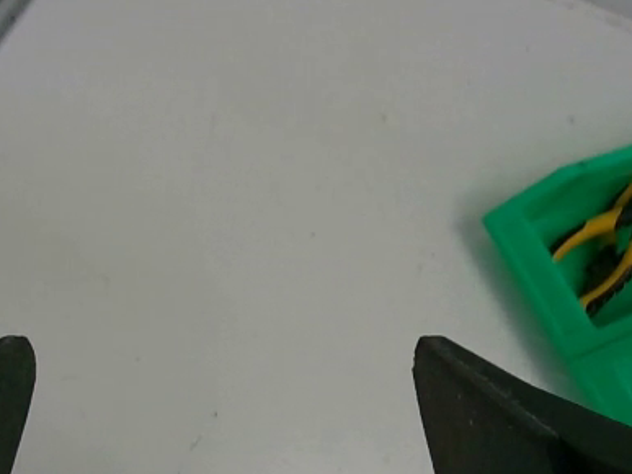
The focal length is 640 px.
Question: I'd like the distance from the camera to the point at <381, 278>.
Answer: around 477 mm

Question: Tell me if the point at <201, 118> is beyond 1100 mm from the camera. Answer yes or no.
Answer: no

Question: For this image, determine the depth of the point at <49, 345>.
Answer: around 392 mm

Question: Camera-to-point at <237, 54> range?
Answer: around 536 mm

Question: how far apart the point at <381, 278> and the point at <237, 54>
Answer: around 222 mm

